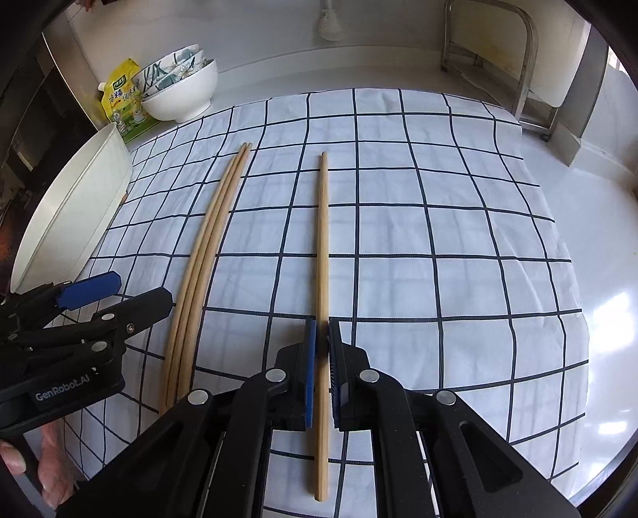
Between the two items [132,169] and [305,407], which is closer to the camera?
[305,407]

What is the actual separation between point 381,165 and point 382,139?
38 millimetres

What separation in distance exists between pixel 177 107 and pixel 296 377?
38.6cm

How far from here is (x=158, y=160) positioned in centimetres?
24.5

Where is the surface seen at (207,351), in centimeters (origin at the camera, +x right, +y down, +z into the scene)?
(-6.8, 4.8, 13.2)

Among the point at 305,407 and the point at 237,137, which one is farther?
the point at 237,137

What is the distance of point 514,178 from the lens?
0.509ft

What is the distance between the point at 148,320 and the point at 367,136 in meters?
0.222

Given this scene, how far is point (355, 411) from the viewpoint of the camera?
0.066 meters

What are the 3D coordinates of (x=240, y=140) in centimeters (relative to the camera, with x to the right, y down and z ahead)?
(-8.5, -13.8, 22.3)

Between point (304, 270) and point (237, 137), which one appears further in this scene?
point (237, 137)

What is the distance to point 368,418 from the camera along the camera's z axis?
0.212 feet

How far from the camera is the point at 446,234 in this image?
5.58 inches

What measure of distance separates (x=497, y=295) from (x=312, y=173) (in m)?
0.159

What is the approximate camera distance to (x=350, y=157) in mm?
187

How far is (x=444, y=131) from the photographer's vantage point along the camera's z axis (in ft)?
0.607

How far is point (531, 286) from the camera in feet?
0.378
